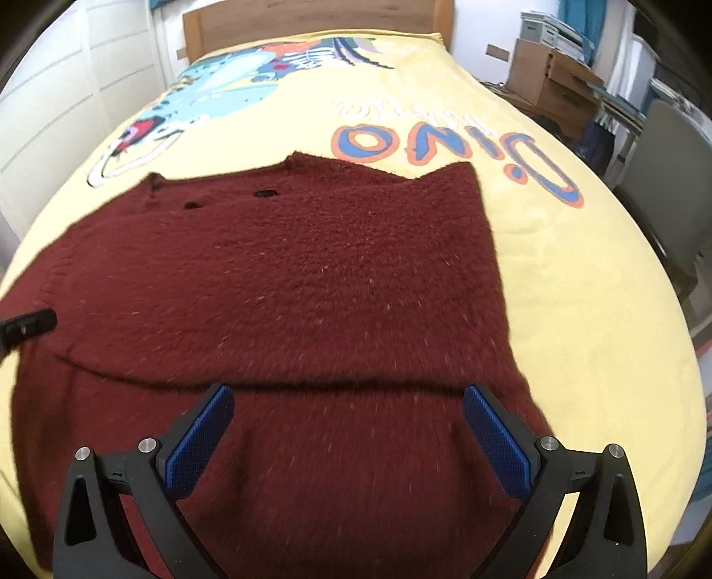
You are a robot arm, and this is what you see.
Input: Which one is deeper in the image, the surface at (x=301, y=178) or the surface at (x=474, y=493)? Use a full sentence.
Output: Of the two, the surface at (x=474, y=493) and the surface at (x=301, y=178), the farther is the surface at (x=301, y=178).
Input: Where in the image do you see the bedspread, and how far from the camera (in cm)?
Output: (x=578, y=285), 18 centimeters
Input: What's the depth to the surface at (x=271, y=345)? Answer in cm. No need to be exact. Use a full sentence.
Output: From where the picture was taken, the surface at (x=271, y=345) is about 15 centimeters away.
